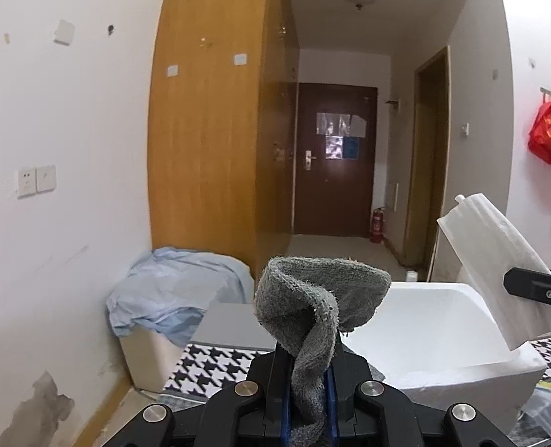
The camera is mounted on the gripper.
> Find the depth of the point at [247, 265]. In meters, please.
1.533 m.
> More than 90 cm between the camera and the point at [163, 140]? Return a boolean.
True
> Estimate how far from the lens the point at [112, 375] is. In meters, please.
1.103 m.
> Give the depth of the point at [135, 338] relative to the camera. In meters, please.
1.089 m.
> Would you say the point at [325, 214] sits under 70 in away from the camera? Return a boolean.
False
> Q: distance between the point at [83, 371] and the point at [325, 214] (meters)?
3.471 m.
